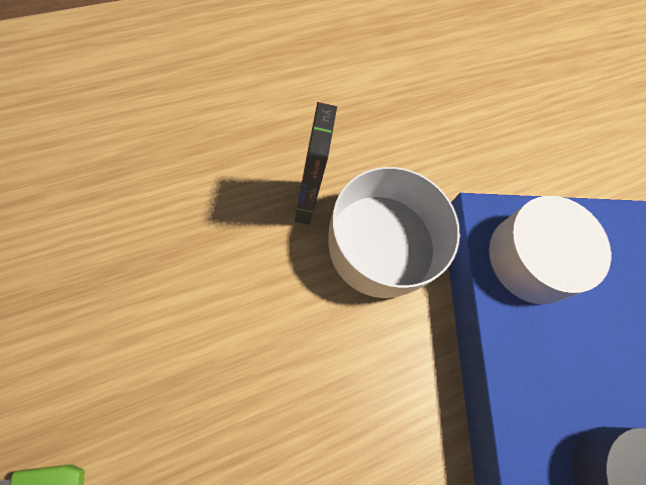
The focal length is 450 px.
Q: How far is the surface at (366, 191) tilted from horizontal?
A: 83 deg.
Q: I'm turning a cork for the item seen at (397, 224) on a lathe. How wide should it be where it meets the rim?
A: 0.068 m.
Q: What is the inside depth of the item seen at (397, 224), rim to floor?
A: 0.032 m.
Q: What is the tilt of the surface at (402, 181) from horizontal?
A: 88 deg.
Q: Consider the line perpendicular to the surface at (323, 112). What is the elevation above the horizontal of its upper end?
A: 90 deg.
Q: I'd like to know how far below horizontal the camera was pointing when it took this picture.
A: 68 deg.
